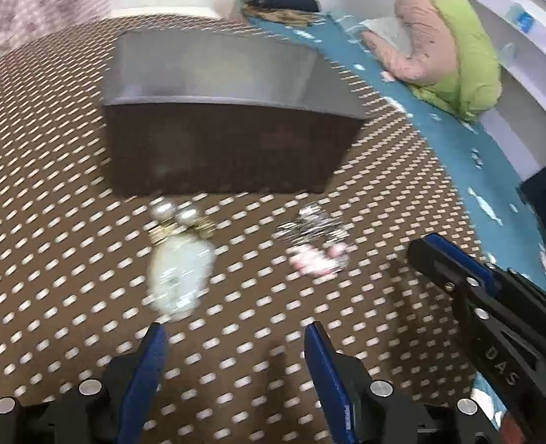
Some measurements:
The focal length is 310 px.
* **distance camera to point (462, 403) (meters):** 0.063
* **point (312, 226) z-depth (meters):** 0.193
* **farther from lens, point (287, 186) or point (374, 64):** point (374, 64)
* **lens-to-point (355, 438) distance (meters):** 0.060
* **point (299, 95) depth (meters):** 0.240
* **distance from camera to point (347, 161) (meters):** 0.250
